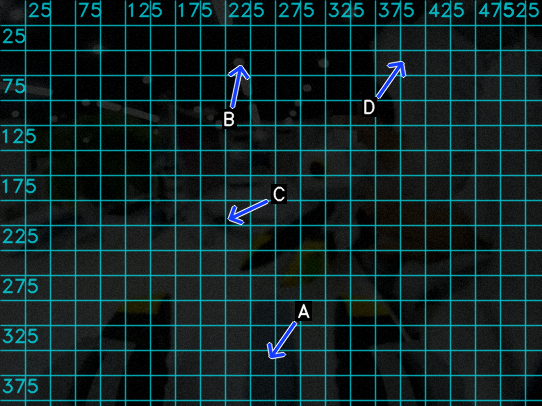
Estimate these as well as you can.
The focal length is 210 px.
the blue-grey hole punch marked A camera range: 8.1 centimeters
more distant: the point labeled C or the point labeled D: The point labeled D
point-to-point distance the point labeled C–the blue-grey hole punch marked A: 35.1 centimeters
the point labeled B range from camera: 351.8 centimeters
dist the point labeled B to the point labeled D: 297.3 centimeters
